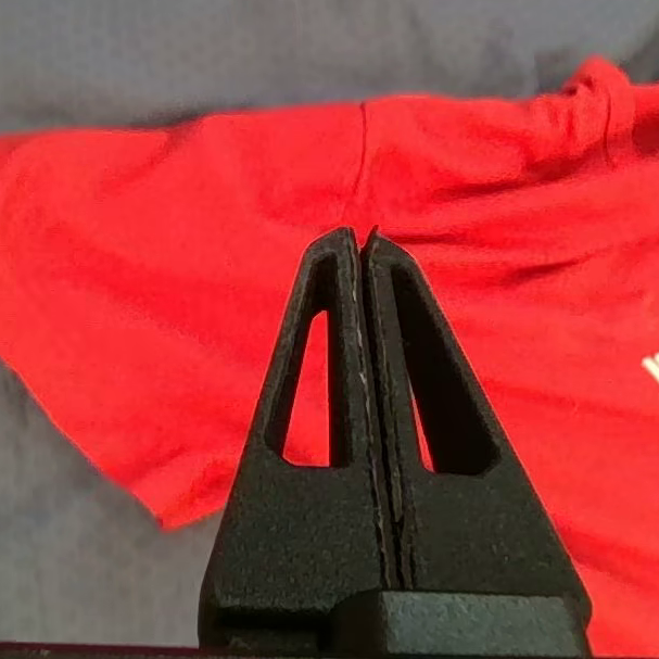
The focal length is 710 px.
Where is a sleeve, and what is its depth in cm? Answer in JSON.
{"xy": [117, 237], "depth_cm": 23.2}
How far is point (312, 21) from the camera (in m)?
0.28
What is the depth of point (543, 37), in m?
0.30
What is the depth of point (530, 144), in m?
0.27
